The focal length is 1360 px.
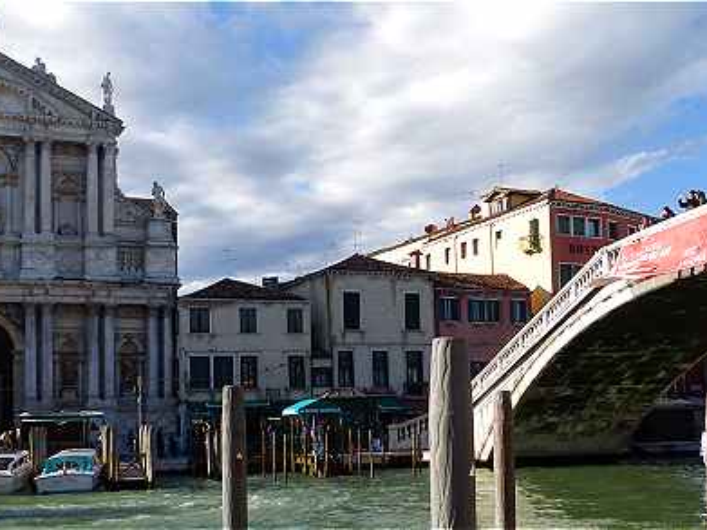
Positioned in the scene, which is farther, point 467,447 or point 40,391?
point 40,391

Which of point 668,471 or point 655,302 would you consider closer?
point 655,302

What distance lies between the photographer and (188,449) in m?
26.4

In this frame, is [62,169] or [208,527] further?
[62,169]

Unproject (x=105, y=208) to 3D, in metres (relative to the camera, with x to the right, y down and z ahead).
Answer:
(-4.89, -1.11, 27.10)

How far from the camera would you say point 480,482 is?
2052 cm

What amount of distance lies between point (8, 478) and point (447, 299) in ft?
41.5

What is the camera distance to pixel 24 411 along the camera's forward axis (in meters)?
26.0

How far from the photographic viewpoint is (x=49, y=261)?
2651 cm

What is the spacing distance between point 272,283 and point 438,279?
439cm

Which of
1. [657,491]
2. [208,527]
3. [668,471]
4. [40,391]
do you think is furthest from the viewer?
[40,391]

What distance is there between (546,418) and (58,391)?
30.9ft

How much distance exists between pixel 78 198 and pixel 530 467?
10.3m

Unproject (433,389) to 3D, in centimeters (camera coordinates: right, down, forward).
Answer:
(33, 52, 571)

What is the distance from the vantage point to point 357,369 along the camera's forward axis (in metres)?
28.3

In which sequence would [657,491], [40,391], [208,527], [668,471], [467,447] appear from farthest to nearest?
1. [40,391]
2. [668,471]
3. [657,491]
4. [208,527]
5. [467,447]

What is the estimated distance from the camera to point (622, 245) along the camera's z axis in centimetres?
1856

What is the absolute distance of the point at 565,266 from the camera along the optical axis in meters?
30.5

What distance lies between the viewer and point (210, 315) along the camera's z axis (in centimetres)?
2748

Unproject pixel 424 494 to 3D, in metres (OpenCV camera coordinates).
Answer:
(0.94, 3.05, 18.06)

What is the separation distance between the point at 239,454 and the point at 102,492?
11.8 metres

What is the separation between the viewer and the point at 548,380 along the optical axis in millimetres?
22350

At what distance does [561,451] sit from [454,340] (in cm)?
2079
